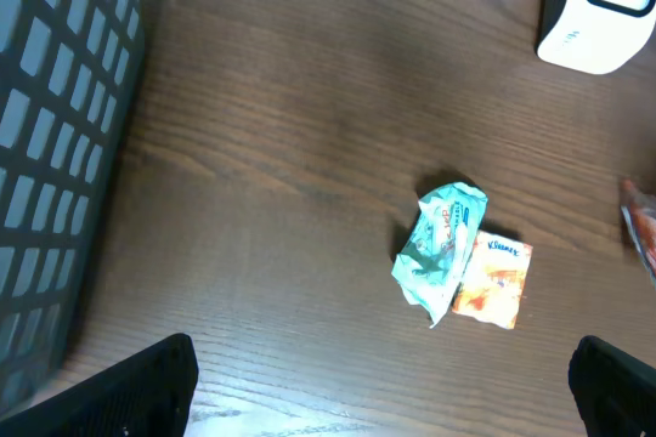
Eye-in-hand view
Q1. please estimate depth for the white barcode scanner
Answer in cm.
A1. 35.6 cm

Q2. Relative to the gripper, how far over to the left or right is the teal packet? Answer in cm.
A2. Right 3.8 cm

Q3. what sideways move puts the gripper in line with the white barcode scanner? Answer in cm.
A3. Right 19.4 cm

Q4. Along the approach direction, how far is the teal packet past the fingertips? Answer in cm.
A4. 19.3 cm

